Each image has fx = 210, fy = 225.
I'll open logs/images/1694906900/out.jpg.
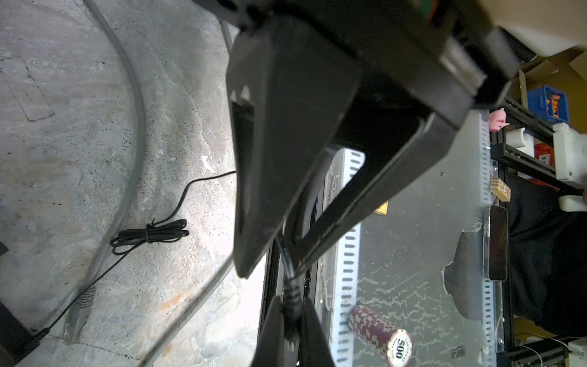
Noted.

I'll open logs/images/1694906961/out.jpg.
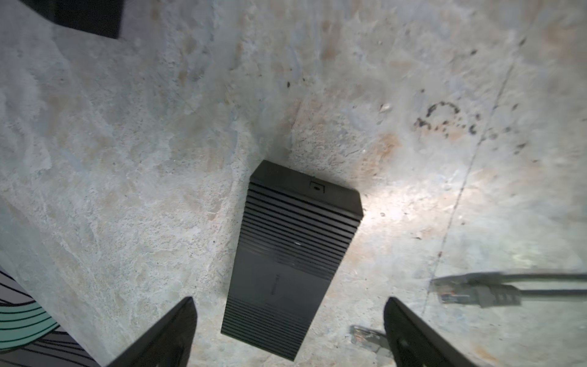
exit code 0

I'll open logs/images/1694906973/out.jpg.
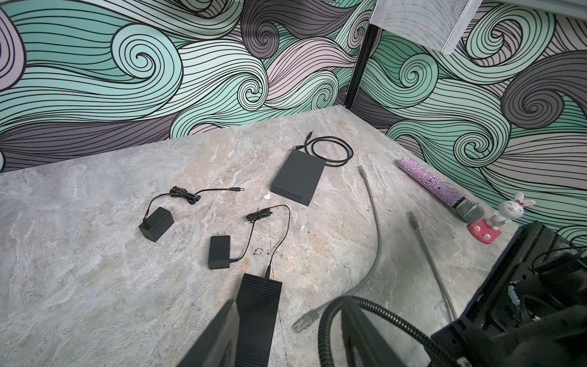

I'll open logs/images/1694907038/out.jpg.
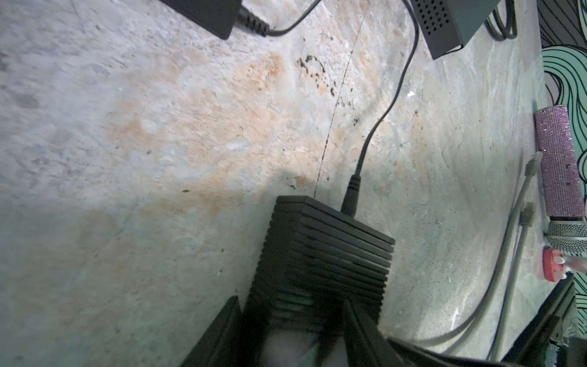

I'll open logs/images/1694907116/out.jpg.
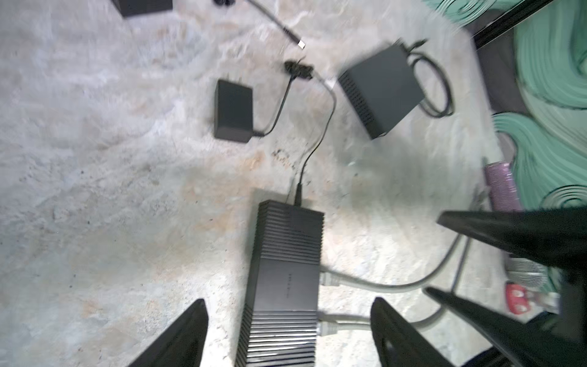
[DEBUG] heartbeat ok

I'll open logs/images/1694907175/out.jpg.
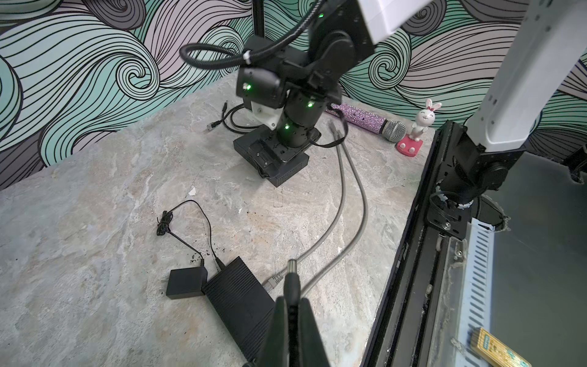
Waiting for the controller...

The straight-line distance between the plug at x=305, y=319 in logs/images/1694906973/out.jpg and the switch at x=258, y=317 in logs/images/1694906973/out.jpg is 3.1 inches.
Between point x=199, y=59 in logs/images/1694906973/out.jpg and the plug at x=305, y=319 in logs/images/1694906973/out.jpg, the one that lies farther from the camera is point x=199, y=59 in logs/images/1694906973/out.jpg.
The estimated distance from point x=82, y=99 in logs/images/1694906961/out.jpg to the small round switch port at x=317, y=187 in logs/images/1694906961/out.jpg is 6.9 inches.
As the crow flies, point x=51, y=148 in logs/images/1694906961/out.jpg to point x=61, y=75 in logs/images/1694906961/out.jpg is 2.4 inches.
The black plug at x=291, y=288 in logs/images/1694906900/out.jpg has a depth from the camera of 3.1 inches.
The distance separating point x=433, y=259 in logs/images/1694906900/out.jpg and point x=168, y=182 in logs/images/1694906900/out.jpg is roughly 17.3 inches.
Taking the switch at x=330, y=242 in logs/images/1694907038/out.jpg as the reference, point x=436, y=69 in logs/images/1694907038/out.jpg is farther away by 4.6 inches.
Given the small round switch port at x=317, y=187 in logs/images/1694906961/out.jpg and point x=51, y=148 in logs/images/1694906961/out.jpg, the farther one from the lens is point x=51, y=148 in logs/images/1694906961/out.jpg.
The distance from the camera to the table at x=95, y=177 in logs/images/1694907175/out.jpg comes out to 17.5 inches.
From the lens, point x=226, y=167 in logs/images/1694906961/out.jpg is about 5.7 inches away.
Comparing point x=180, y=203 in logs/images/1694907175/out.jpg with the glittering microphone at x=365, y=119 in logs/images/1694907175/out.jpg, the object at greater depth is the glittering microphone at x=365, y=119 in logs/images/1694907175/out.jpg.
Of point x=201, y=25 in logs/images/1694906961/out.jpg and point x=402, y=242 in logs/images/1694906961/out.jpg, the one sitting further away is point x=402, y=242 in logs/images/1694906961/out.jpg.
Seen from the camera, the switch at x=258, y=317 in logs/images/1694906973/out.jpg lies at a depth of 11.9 inches.
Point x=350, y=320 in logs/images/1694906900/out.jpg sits 11.2 inches from the camera.
